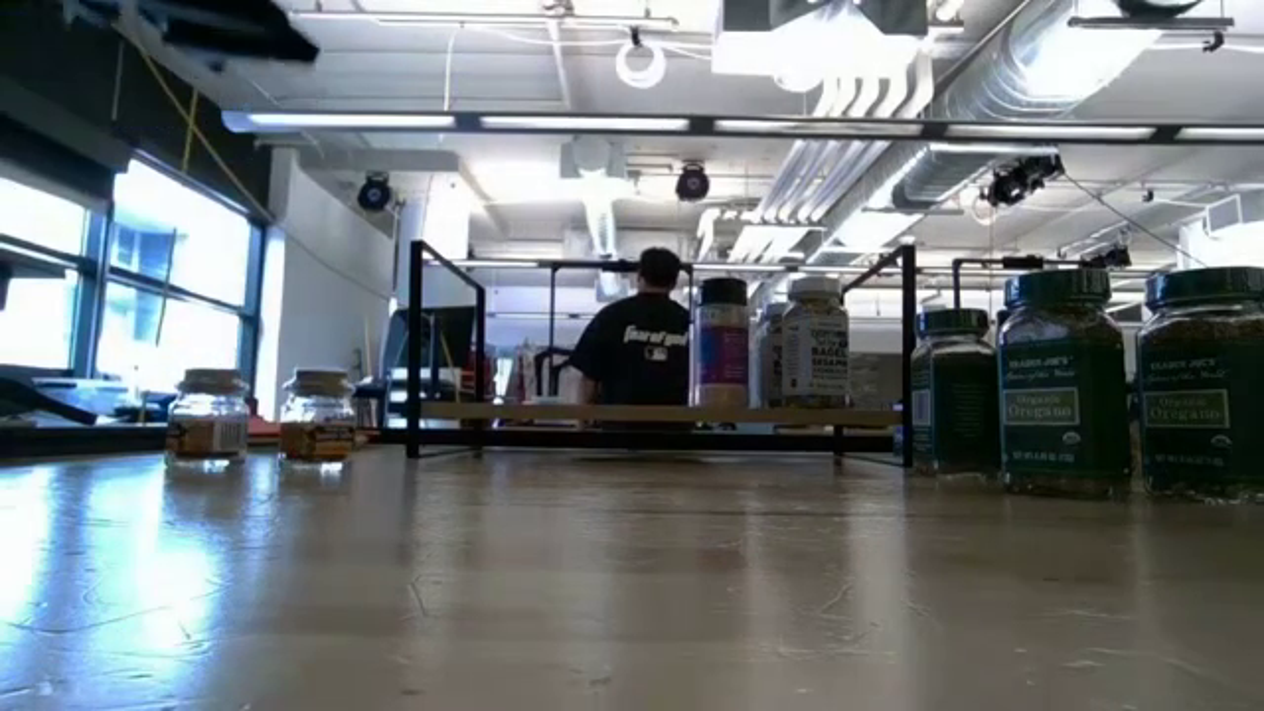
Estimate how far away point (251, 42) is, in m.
0.315
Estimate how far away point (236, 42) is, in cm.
31.5
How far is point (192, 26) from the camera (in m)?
0.316
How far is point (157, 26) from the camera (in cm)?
34.3
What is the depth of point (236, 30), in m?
0.315
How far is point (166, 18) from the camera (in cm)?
32.0
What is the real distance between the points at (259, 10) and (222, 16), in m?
0.017
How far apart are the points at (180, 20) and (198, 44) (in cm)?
1.2
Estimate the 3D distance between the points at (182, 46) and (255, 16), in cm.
8.6
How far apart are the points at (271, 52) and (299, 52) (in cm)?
1.7
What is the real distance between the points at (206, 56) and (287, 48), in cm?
8.5
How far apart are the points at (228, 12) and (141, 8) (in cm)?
9.0
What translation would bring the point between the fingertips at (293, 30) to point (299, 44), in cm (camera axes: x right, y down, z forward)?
-0.6, -0.2, 1.7
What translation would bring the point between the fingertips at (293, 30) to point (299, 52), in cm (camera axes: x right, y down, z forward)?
-0.6, 0.2, 1.7
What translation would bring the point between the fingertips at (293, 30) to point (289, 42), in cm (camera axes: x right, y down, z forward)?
-1.0, -0.2, 1.6
